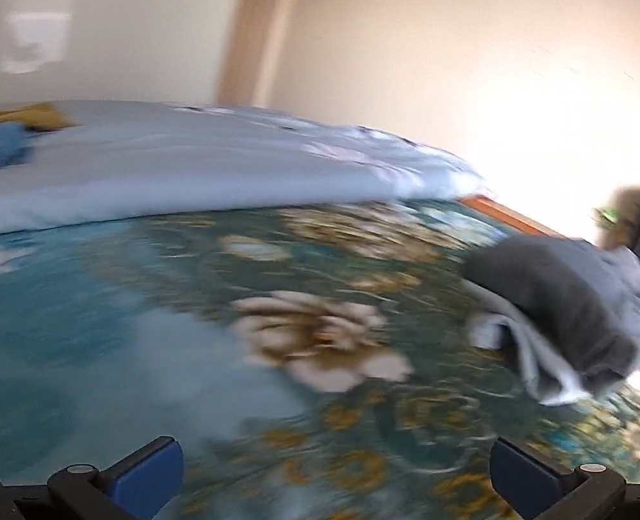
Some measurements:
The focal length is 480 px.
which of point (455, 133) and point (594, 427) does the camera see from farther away point (455, 133)
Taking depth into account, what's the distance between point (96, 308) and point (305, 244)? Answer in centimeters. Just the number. 29.4
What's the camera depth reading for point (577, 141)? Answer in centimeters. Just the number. 184.8
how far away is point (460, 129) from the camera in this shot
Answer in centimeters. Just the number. 232.7
